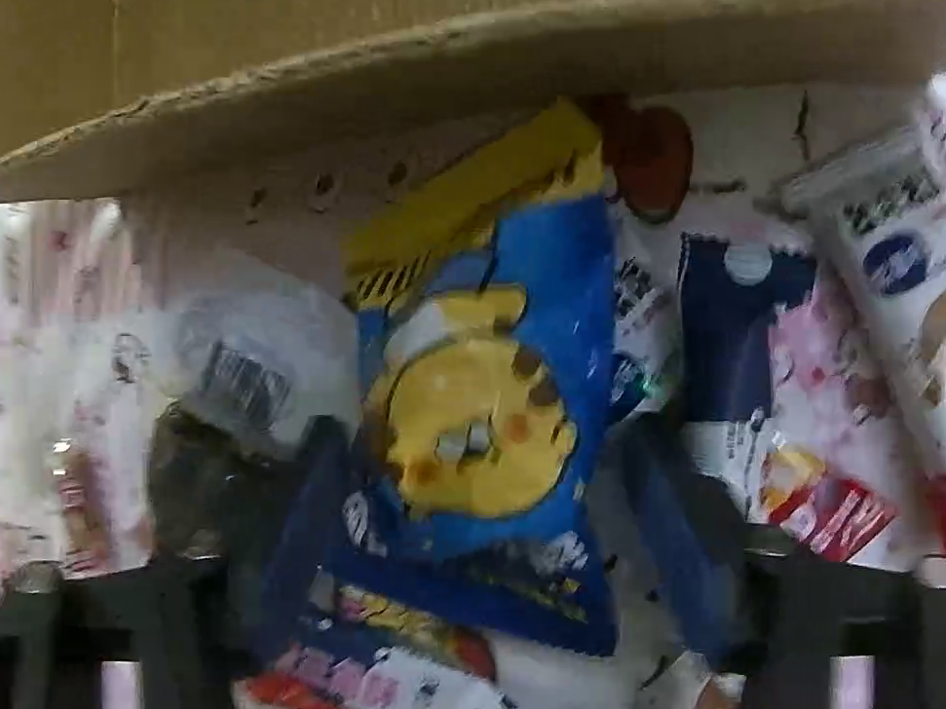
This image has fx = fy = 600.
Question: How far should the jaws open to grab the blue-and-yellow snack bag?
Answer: 5.2 centimeters.

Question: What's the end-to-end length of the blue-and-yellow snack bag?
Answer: 7.6 centimeters.

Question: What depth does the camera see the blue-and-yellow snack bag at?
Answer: 10.7 centimeters.

